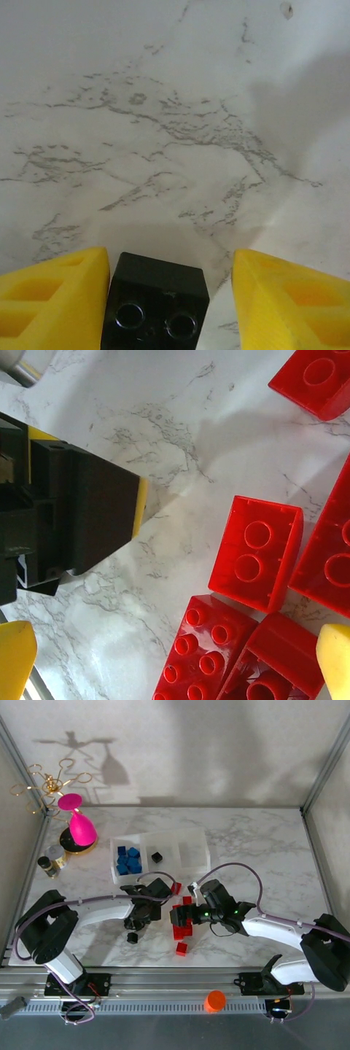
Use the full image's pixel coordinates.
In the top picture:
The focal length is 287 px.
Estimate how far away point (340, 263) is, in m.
0.11
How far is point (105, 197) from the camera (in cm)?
10.3
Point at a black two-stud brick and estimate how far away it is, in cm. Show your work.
Position in the image: (154, 302)
Edges: (108, 299), (203, 319)
Size in the image = √((203 - 108)² + (319 - 299)²) = 97 px
True size ≈ 2.9 cm
Distance = focal length × true size / size in the image = 287 × 2.9 / 97 = 8.6 cm
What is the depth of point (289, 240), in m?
0.11
